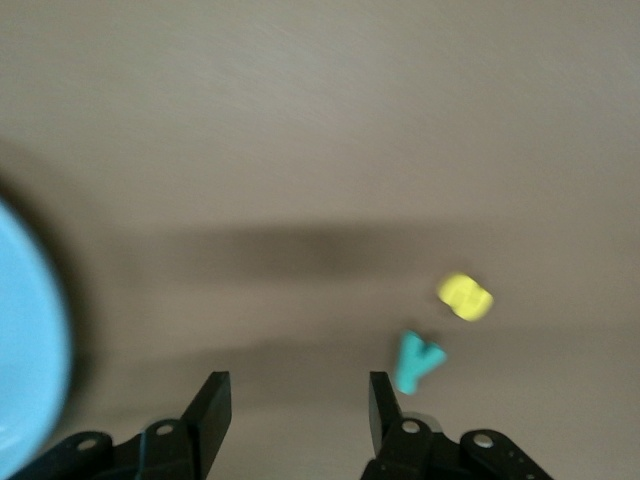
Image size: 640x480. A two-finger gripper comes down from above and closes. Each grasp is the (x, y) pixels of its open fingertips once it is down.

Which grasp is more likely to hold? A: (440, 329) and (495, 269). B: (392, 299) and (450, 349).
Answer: A

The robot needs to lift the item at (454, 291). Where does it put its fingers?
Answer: [[433, 267], [488, 319]]

